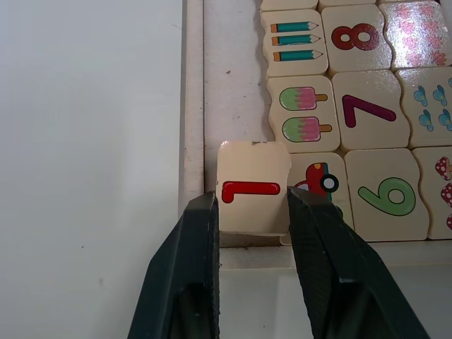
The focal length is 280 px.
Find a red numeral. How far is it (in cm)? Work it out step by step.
Location: (231, 187)
Endpoints: (222, 192), (279, 192)
Size in pixels = 279 - 222 = 57 px
Physical size ~ 2.0 cm
Depth = focal length * physical size / size in pixels = 280 * 2.0 / 57 = 9.8 cm
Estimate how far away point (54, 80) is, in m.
0.14
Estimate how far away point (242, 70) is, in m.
0.13
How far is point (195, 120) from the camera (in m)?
0.12
